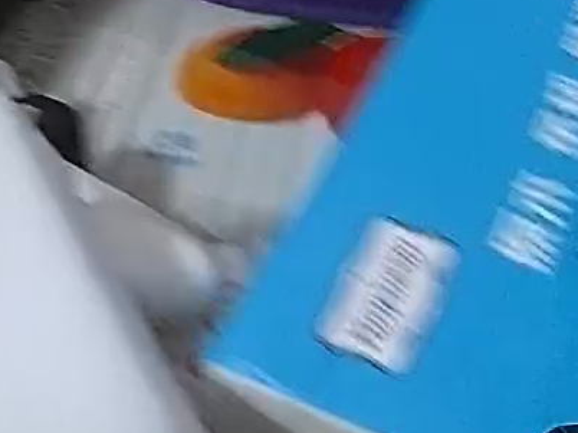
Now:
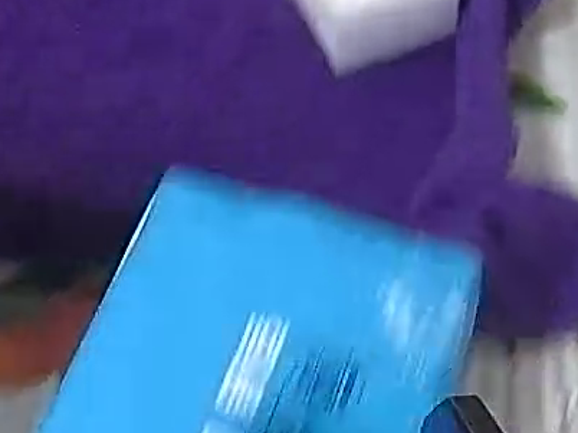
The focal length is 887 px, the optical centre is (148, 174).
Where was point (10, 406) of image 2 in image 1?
[276, 132]
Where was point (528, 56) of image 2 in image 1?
out of view
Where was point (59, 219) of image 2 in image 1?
out of view
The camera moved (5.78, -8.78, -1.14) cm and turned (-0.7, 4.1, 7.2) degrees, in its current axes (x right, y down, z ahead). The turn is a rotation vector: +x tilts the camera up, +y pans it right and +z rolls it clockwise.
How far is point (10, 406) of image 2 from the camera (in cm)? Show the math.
In image 1: (276, 132)
Lens distortion: too large to triangulate
Depth ~ 26.1 cm
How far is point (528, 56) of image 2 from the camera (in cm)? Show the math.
In image 1: out of view, so can't triangulate
Depth ~ 31.8 cm
